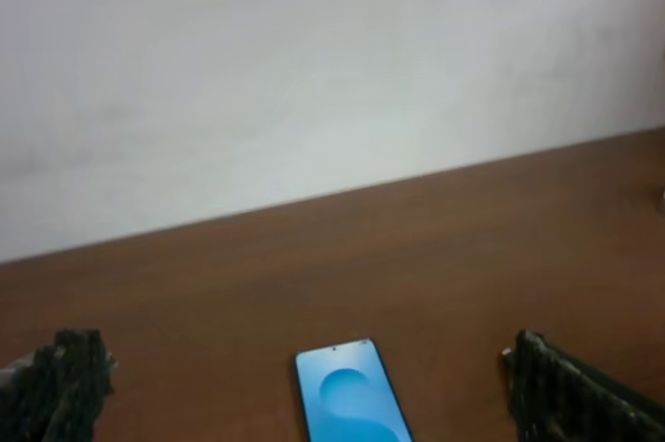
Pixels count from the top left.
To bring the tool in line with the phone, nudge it right.
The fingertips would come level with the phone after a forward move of 16 cm.
